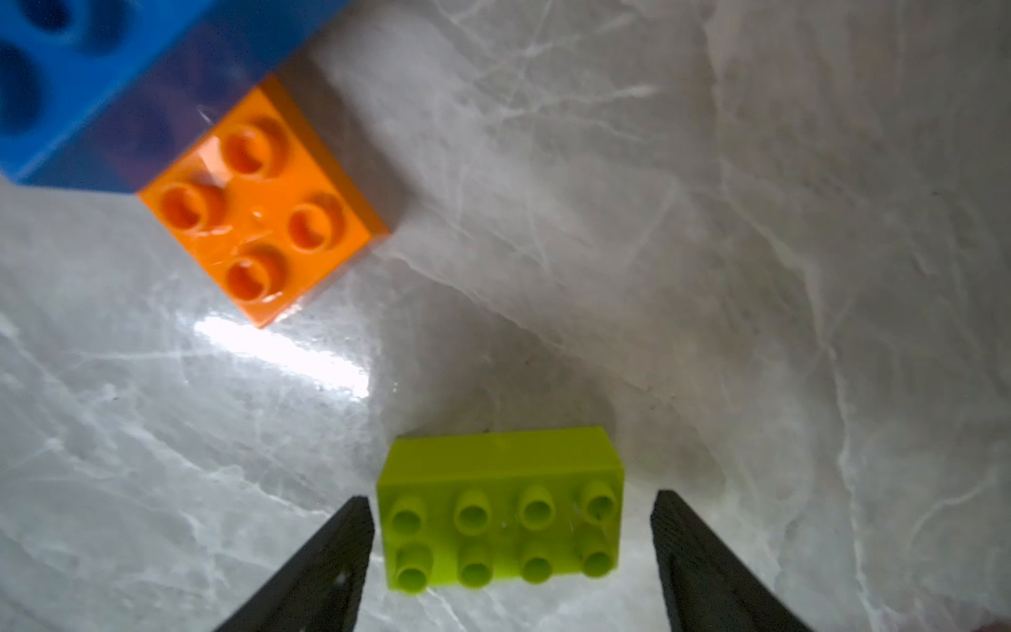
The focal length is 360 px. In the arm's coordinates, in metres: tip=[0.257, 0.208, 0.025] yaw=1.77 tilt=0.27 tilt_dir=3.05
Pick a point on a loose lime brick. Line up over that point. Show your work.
Loose lime brick: at (501, 528)
Where the gripper would land: (505, 517)
Gap right in the image ≈ -0.001 m
Gap up in the image ≈ -0.001 m
Image right, in the arm's axes = (cos(yaw), sin(yaw)) = (cos(1.77), sin(1.77)) = (-0.198, 0.980)
Image up, in the arm's axes = (-sin(yaw), cos(yaw)) = (-0.980, -0.198)
Move = gap right × image right + gap up × image up = -0.001 × (-0.198, 0.980) + (-0.001) × (-0.980, -0.198) = (0.001, -0.001) m
Goal = tip + move = (0.257, 0.208) + (0.001, -0.001) = (0.258, 0.207) m
Length of the move = √(0.001² + (-0.001)²) = 0.001 m
Lined up before moving (within 0.02 m)? 0.001 < 0.02, so yes
